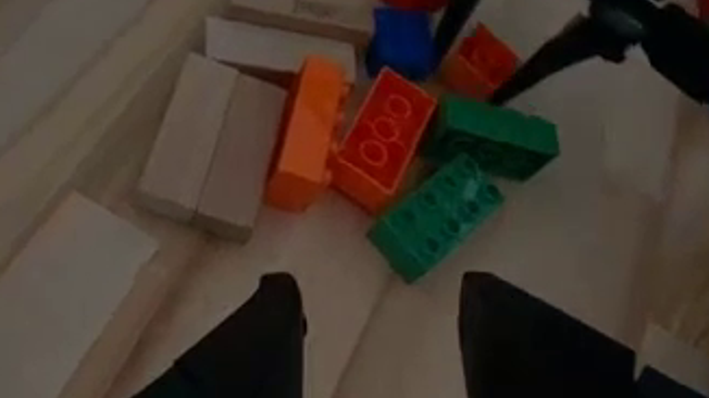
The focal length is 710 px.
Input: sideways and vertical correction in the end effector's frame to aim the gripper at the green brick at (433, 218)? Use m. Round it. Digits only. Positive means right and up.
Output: [0.04, -0.07]
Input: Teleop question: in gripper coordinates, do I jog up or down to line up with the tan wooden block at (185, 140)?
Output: down
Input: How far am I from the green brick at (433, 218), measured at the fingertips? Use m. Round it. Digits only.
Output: 0.22
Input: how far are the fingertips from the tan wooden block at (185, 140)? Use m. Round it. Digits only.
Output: 0.21
